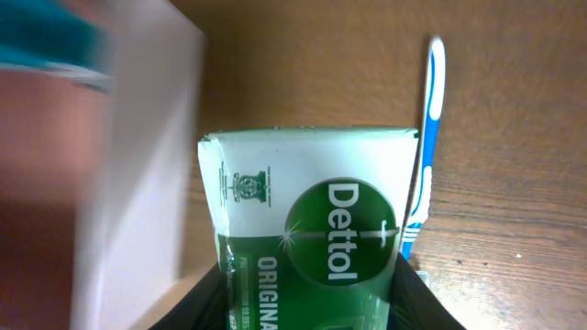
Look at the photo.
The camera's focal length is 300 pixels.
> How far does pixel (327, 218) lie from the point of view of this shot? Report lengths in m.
0.073
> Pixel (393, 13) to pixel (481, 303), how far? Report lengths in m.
0.210
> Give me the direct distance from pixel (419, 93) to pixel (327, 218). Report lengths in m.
0.162
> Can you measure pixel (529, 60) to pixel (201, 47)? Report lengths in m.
0.222
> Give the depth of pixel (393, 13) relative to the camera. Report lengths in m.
0.199
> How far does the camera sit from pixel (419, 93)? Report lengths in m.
0.200
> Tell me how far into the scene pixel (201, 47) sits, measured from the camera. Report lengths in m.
0.214
